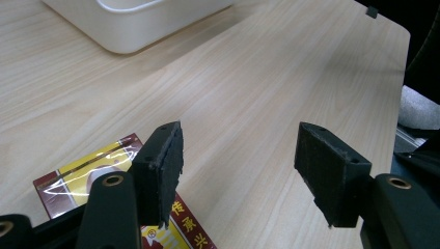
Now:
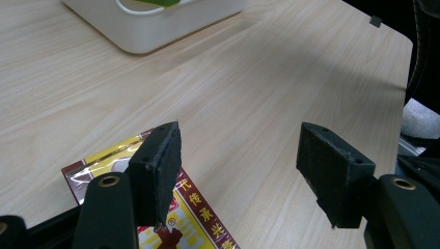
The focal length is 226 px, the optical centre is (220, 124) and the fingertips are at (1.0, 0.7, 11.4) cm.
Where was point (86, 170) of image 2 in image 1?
[60, 181]
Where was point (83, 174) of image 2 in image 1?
[57, 186]
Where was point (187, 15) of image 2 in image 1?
[174, 11]
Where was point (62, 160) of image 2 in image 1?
[39, 169]
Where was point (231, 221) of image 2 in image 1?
[218, 228]
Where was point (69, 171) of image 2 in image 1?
[41, 183]
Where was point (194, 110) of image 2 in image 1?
[181, 111]
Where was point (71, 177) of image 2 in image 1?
[44, 190]
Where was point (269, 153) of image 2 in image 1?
[259, 154]
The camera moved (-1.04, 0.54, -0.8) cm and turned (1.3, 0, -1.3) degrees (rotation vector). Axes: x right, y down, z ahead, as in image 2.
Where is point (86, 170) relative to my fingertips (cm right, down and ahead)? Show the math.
In image 1: (60, 181)
Lens distortion: small
With the camera's turn undone = (60, 181) rotated by (-1.3, 0, 1.3) degrees = (58, 183)
Disparity in x = 58 − 86 = -28 px
Pixels from centre = 58 − 220 = -162 px
Depth = (focal length × move right − pixels from centre × move ahead) / disparity = (226 × (-1.04) − (-162) × (-0.8)) / (-28) = (-235.04 − 129.6) / (-28) = -364.64 / (-28) = 13.0 cm
Right of the camera = (x − centre x) × depth / focal length = (86 − 220) × 13.0 / 226 = -7.7 cm
Down from the camera = (y − centre y) × depth / focal length = (170 − 124) × 13.0 / 226 = 2.6 cm
Offset = (right, down, depth) − fingertips = (-7.7, 2.6, 13.0) − (1.0, 0.7, 11.4) = (-8.7, 1.9, 1.6) cm
Between the fingers? no
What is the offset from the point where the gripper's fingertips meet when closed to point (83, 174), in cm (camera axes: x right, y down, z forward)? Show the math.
In image 1: (57, 186)
Lens distortion: small
With the camera's turn undone = (57, 186) rotated by (-1.3, 0, 1.3) degrees = (55, 188)
Disparity in x = 55 − 83 = -28 px
Pixels from centre = 55 − 220 = -165 px
Depth = (focal length × move right − pixels from centre × move ahead) / disparity = (226 × (-1.04) − (-165) × (-0.8)) / (-28) = (-235.04 − 132) / (-28) = -367.04 / (-28) = 13.1 cm
Right of the camera = (x − centre x) × depth / focal length = (83 − 220) × 13.1 / 226 = -7.9 cm
Down from the camera = (y − centre y) × depth / focal length = (174 − 124) × 13.1 / 226 = 2.9 cm
Offset = (right, down, depth) − fingertips = (-7.9, 2.9, 13.1) − (1.0, 0.7, 11.4) = (-8.9, 2.2, 1.7) cm
Between the fingers? no
